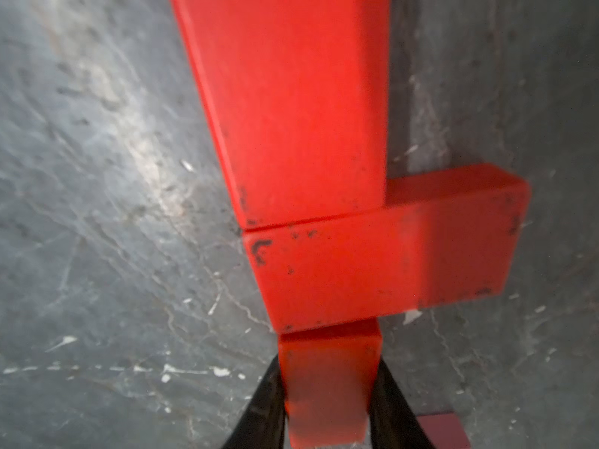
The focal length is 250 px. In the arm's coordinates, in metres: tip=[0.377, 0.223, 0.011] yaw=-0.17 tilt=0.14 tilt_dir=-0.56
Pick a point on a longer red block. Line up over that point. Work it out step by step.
Longer red block: pixel (327, 359)
Going straight down, the gripper lands at: (332, 368)
Offset right in the picture: about -0.003 m
Offset up in the picture: about 0.023 m
Picture right, in the arm's axes = (cos(yaw), sin(yaw)) = (cos(-0.17), sin(-0.17)) = (0.986, -0.169)
Picture up, in the arm's axes = (-sin(yaw), cos(yaw)) = (0.169, 0.986)
Move = offset right * picture right + offset up * picture up = -0.003 * (0.986, -0.169) + 0.023 * (0.169, 0.986) = (0.001, 0.023) m
Target = tip + move = (0.377, 0.223) + (0.001, 0.023) = (0.378, 0.246) m
Distance to move = sqrt(0.001^2 + 0.023^2) = 0.023 m
Lined up already (within 0.02 m)? 0.023 >= 0.02, so no
